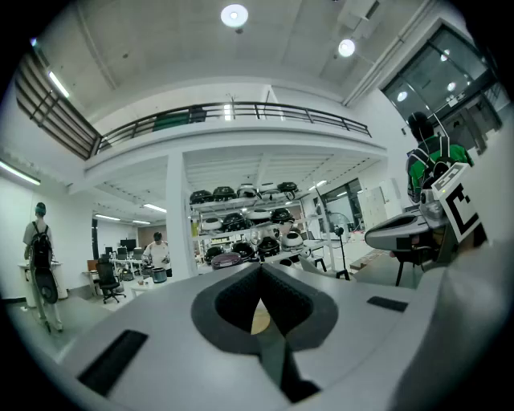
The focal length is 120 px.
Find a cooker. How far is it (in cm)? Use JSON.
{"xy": [226, 259], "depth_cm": 88.9}
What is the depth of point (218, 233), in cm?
148.7
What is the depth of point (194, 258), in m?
1.354
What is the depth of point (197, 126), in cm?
152.1
